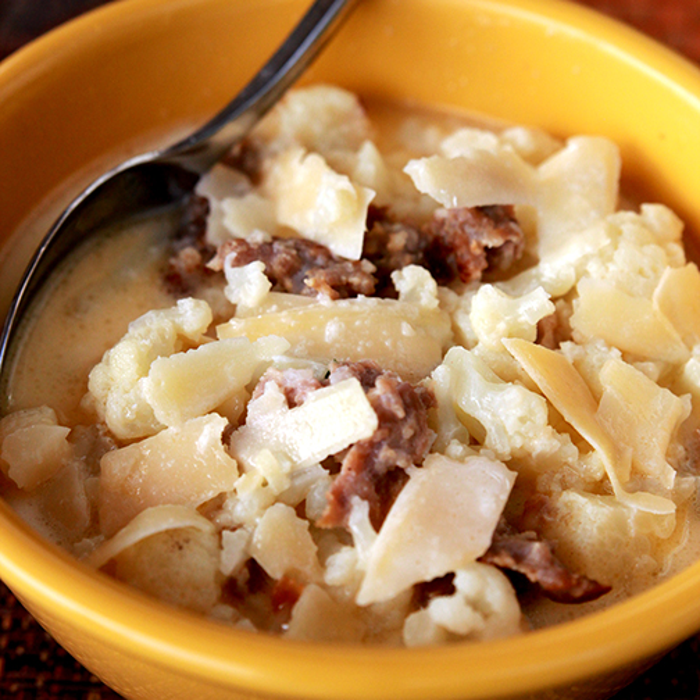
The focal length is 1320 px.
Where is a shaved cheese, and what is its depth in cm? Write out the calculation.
Pixel: (582, 417)
Edges: (515, 338), (657, 513)
Apparent size = √((657 - 515)² + (513 - 338)²) = 225 px
Physical size ≈ 3.7 cm
Depth = focal length × physical size / apparent size = 1320 × 3.7 / 225 = 21.7 cm
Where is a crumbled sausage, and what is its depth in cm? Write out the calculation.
Pixel: (300, 267)
Edges: (218, 249), (374, 282)
Apparent size = √((374 - 218)² + (282 - 249)²) = 159 px
Physical size ≈ 2.9 cm
Depth = focal length × physical size / apparent size = 1320 × 2.9 / 159 = 24.1 cm
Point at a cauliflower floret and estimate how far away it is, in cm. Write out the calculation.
Pixel: (609, 538)
Edges: (547, 517), (665, 559)
Apparent size = √((665 - 547)² + (559 - 517)²) = 125 px
Physical size ≈ 2.0 cm
Depth = focal length × physical size / apparent size = 1320 × 2.0 / 125 = 21.1 cm
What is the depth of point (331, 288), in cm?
23.8
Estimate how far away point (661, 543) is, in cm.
21.5
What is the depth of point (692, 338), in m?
0.24
